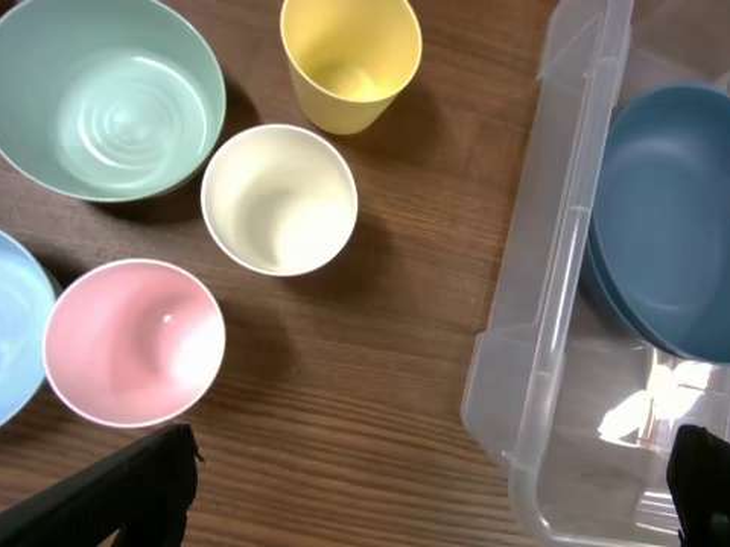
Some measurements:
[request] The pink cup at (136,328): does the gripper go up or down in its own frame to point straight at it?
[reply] Down.
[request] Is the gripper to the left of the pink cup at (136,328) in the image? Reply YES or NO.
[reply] NO.
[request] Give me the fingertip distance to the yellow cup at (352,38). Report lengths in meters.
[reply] Roughly 0.300 m.
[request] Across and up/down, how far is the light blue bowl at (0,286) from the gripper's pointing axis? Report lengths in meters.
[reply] 0.253 m to the left; 0.058 m down.
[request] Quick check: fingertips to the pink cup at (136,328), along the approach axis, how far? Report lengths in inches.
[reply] Roughly 7.0 in.
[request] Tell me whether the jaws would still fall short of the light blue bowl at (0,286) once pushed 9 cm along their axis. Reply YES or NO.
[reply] YES.
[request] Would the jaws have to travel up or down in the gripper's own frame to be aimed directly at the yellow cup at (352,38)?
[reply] Up.
